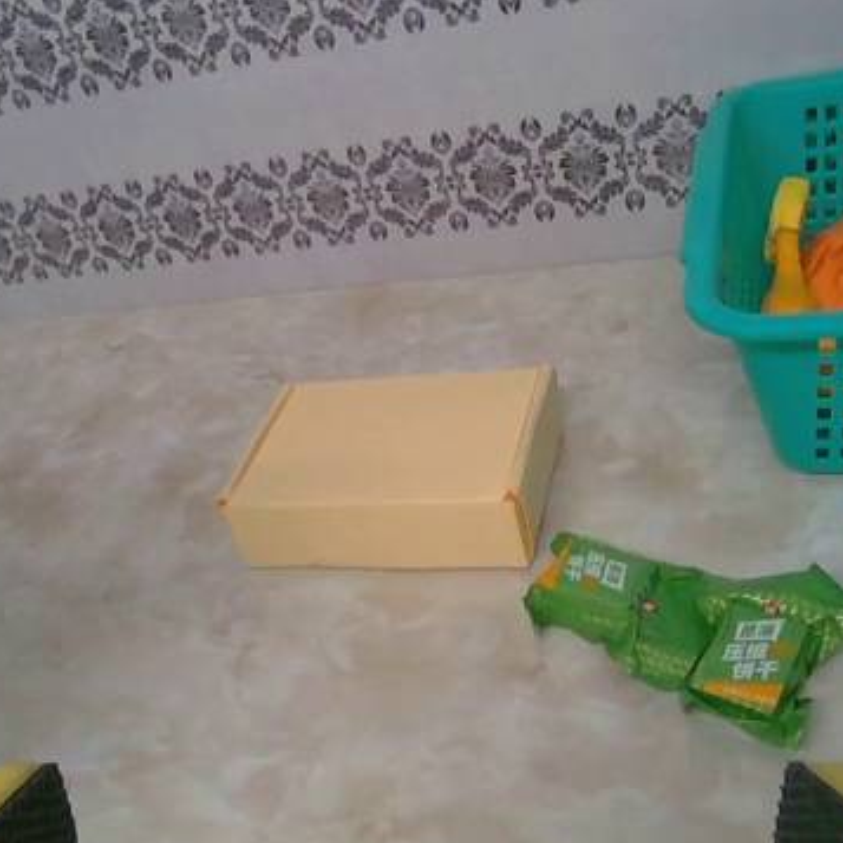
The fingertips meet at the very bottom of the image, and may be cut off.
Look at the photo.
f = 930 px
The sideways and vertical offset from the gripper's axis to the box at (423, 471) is 2 mm to the right and 121 mm down.
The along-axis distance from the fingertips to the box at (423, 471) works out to 318 mm.
